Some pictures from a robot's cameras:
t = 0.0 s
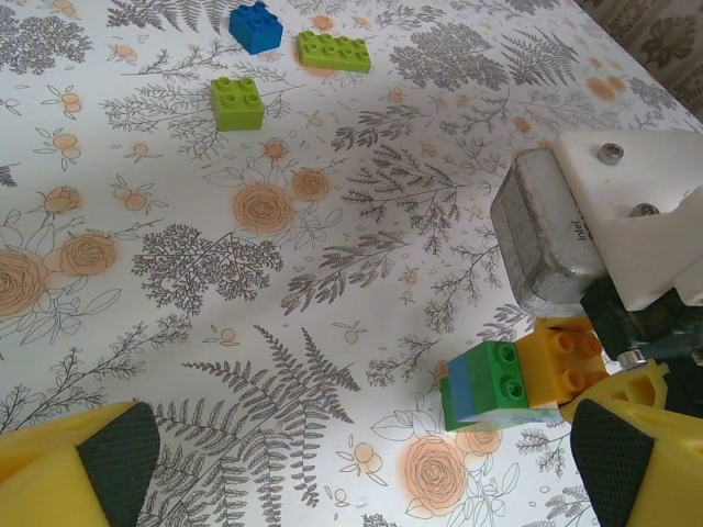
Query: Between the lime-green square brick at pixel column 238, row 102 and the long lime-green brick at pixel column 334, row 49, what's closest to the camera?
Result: the lime-green square brick
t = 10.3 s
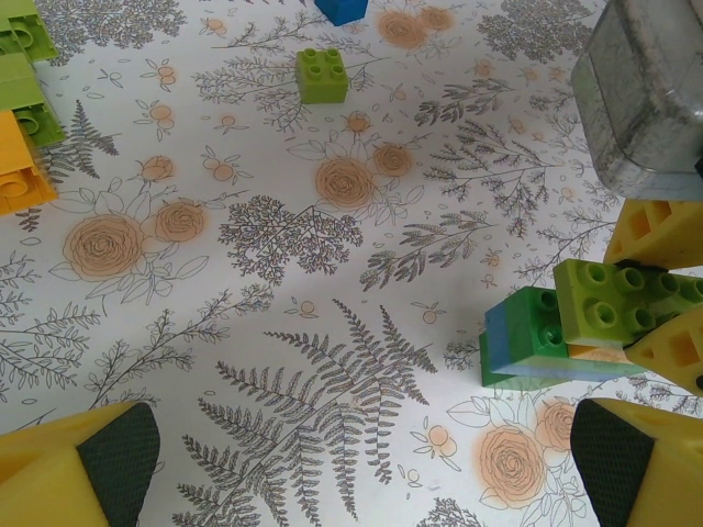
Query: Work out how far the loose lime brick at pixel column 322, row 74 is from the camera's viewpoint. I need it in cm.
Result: approximately 29.8 cm
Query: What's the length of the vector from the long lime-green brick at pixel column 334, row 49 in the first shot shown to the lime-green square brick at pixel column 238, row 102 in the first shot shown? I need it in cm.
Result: approximately 12.0 cm
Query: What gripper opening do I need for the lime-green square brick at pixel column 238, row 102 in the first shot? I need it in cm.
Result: approximately 3.4 cm
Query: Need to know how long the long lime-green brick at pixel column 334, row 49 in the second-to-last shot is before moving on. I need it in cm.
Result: approximately 6.4 cm
